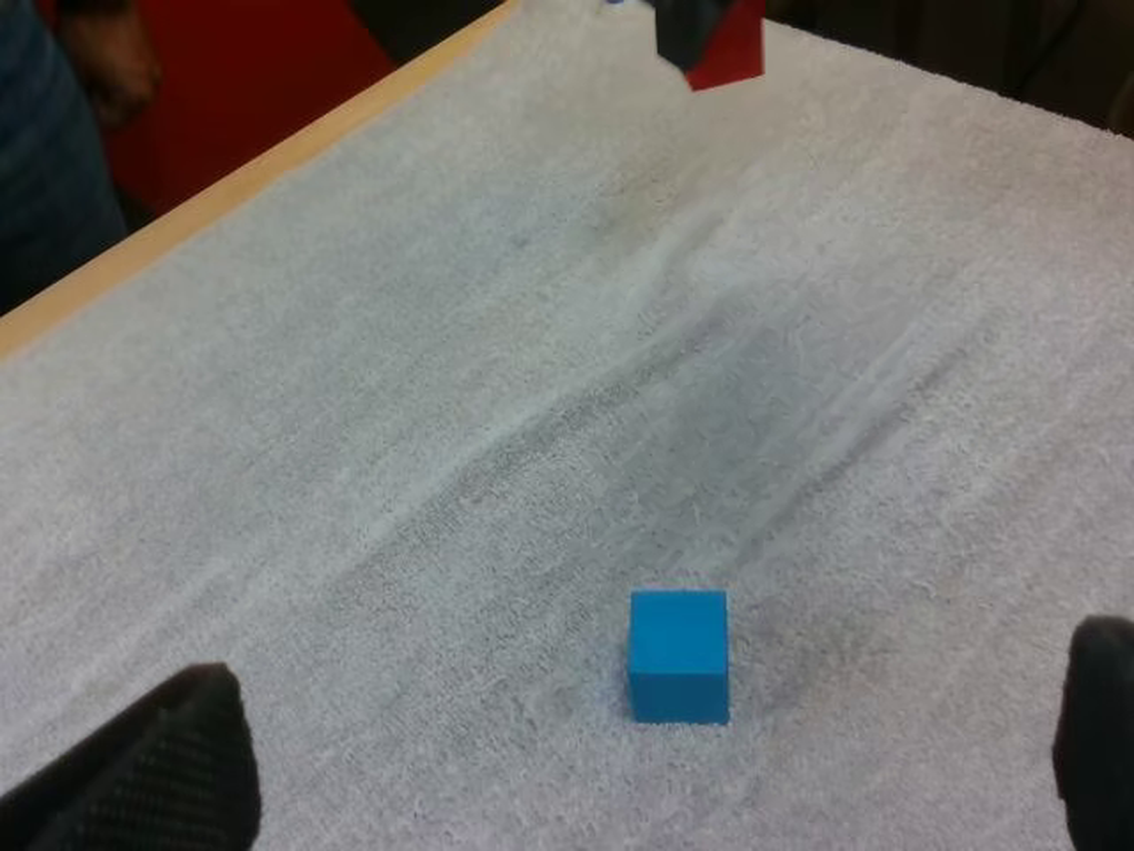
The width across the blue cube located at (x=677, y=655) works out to 40mm.
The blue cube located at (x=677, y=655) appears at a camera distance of 425mm.
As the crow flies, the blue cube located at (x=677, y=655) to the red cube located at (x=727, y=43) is 293mm.
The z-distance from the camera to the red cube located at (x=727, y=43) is 520mm.
